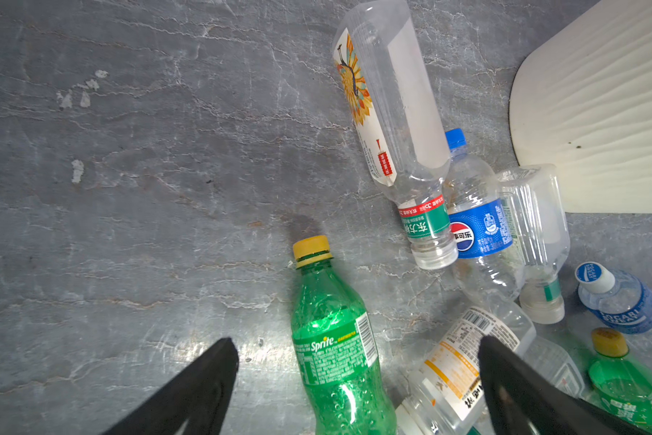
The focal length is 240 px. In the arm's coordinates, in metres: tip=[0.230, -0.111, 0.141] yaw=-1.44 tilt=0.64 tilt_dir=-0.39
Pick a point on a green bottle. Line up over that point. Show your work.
Green bottle: pixel (331, 330)
Going straight down, the gripper lands at: (304, 296)
Error right in the picture ≈ 0.016 m
Error up in the picture ≈ -0.018 m
Picture right, in the arm's axes = (cos(yaw), sin(yaw)) = (cos(-1.44), sin(-1.44)) = (0.130, -0.991)
Picture up, in the arm's axes = (-sin(yaw), cos(yaw)) = (0.991, 0.130)
Move = error right * picture right + error up * picture up = 0.016 * (0.130, -0.991) + (-0.018) * (0.991, 0.130) = (-0.016, -0.018) m
Target = tip + move = (0.230, -0.111) + (-0.016, -0.018) = (0.214, -0.129) m
Distance to move = sqrt((-0.016)^2 + (-0.018)^2) = 0.024 m
Lined up to begin with (within 0.02 m)? 0.024 >= 0.02, so no
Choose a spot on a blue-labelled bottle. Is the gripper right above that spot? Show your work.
Blue-labelled bottle: pixel (489, 268)
Going straight down, the gripper lands at: (304, 296)
Error right in the picture ≈ 0.162 m
Error up in the picture ≈ 0.015 m
Picture right, in the arm's axes = (cos(yaw), sin(yaw)) = (cos(-1.44), sin(-1.44)) = (0.130, -0.991)
Picture up, in the arm's axes = (-sin(yaw), cos(yaw)) = (0.991, 0.130)
Move = error right * picture right + error up * picture up = 0.162 * (0.130, -0.991) + 0.015 * (0.991, 0.130) = (0.036, -0.159) m
Target = tip + move = (0.230, -0.111) + (0.036, -0.159) = (0.266, -0.270) m
Distance to move = sqrt(0.036^2 + (-0.159)^2) = 0.163 m
Lined up (within 0.02 m)? 0.163 >= 0.02, so no
